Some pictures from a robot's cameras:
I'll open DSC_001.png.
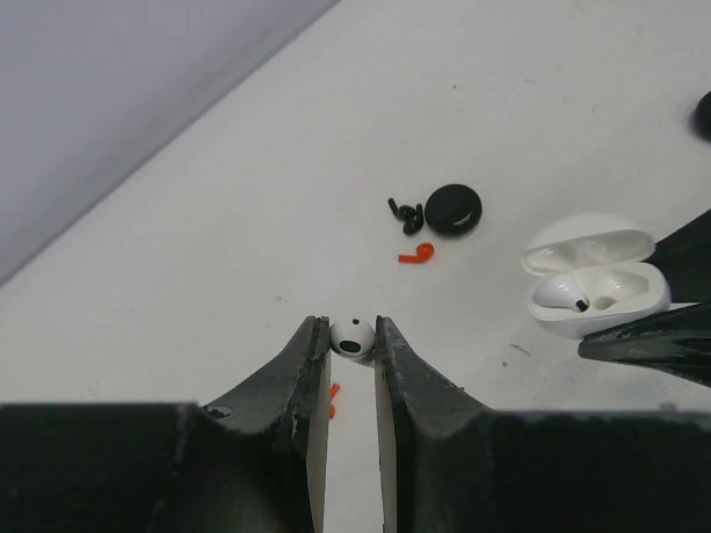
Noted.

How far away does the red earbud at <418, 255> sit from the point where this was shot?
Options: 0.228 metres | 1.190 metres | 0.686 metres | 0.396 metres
0.396 metres

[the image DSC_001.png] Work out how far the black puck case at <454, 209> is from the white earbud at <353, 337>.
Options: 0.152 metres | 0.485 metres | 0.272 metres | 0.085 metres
0.272 metres

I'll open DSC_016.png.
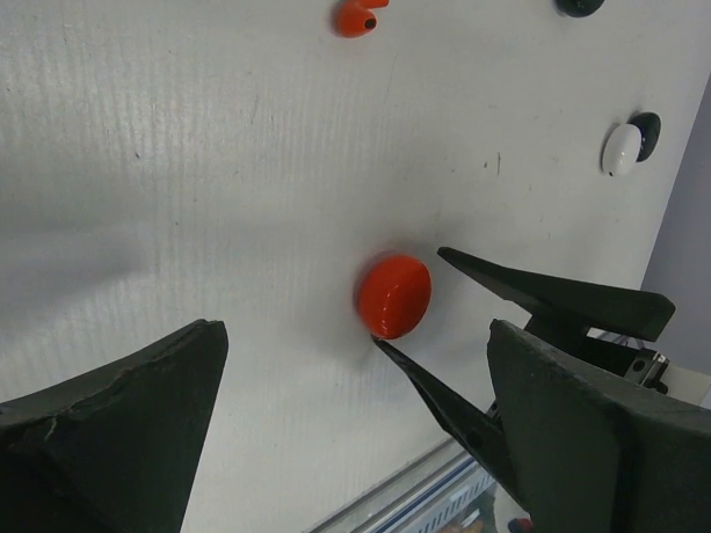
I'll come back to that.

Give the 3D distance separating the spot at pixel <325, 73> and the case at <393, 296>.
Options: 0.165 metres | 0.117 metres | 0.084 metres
0.117 metres

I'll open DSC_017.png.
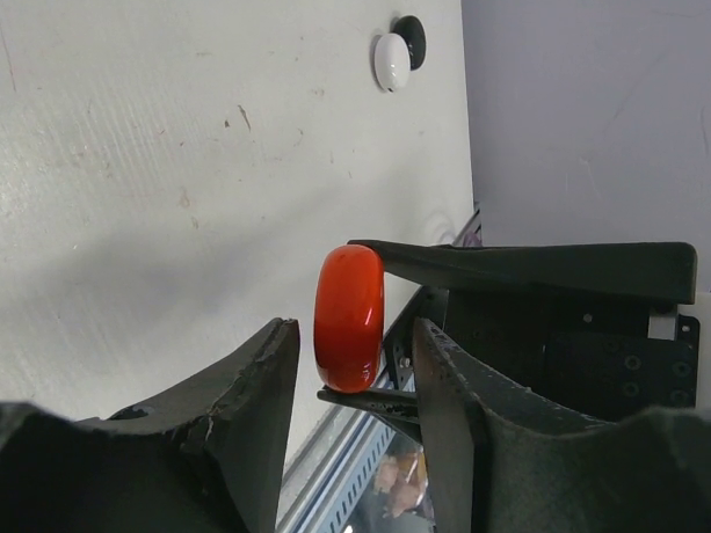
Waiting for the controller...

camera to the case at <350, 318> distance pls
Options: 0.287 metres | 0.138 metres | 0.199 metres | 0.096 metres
0.138 metres

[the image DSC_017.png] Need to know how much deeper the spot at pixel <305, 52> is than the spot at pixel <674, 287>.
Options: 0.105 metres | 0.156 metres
0.156 metres

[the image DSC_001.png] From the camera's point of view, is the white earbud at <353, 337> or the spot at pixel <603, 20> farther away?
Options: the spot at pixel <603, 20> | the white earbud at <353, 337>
the spot at pixel <603, 20>

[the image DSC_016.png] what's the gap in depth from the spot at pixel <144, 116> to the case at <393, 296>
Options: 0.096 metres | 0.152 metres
0.096 metres

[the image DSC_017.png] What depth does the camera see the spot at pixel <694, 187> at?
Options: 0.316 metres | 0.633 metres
0.633 metres

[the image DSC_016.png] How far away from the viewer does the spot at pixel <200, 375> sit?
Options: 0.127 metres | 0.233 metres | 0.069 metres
0.127 metres

